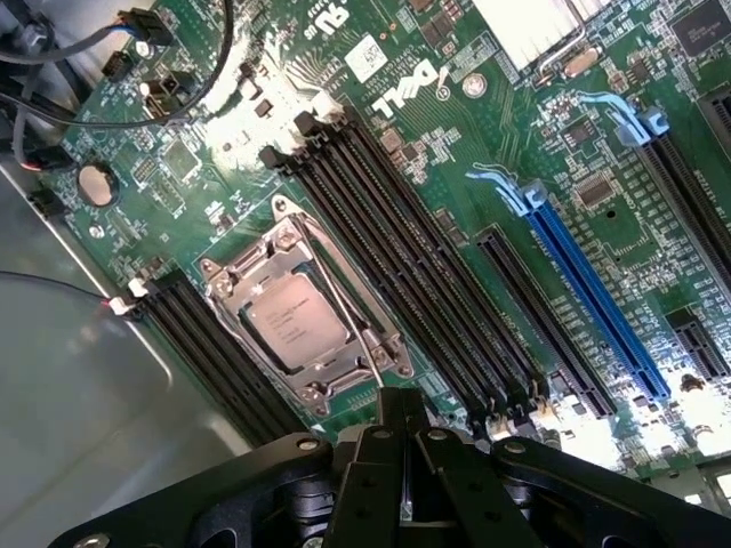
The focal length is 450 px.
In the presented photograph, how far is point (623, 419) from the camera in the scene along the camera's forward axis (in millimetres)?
189

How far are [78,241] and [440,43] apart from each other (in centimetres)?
21.9

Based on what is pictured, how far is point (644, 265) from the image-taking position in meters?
0.164

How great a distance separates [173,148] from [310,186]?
7.3cm

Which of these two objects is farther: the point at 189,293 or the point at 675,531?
the point at 189,293

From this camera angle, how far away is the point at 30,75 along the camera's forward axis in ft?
0.648

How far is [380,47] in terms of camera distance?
0.541 feet

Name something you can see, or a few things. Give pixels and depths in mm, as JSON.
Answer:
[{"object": "cpu", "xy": [298, 319], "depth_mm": 212}]

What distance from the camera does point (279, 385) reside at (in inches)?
9.64

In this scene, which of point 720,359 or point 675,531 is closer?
point 675,531

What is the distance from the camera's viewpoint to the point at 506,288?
17.4 cm

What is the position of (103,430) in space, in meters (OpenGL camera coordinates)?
(-0.126, -0.073, -0.215)

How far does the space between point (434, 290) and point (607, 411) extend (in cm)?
8.5

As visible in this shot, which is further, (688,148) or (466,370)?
(466,370)

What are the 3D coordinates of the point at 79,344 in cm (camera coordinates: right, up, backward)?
(-14.5, -3.3, -22.6)

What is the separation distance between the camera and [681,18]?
0.136 m

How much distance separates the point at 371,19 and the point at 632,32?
8.6cm

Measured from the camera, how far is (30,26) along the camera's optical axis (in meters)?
0.222
